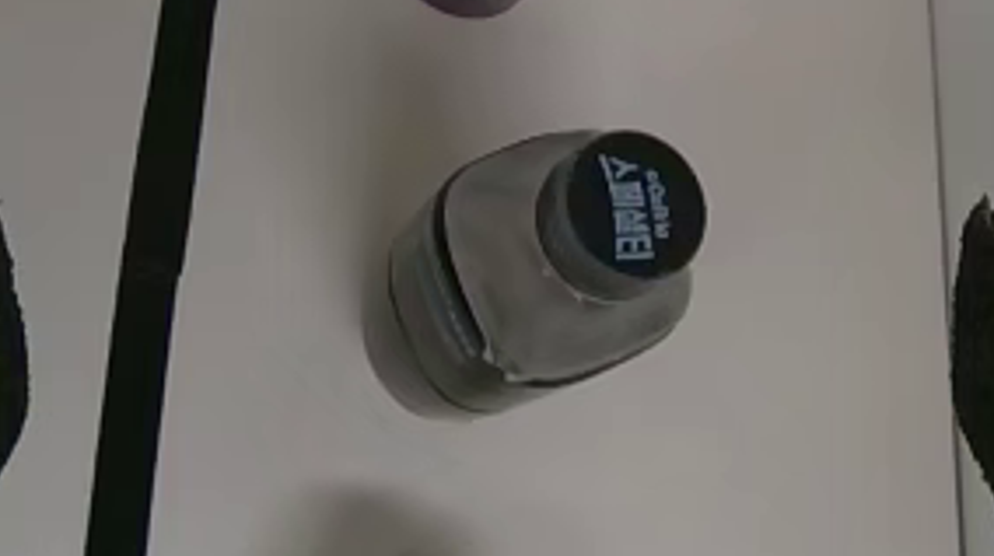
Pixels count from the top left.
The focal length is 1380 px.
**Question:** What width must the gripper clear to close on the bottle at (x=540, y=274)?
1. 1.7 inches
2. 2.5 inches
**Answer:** 2. 2.5 inches

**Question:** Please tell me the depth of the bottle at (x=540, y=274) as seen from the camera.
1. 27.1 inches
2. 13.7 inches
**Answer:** 2. 13.7 inches

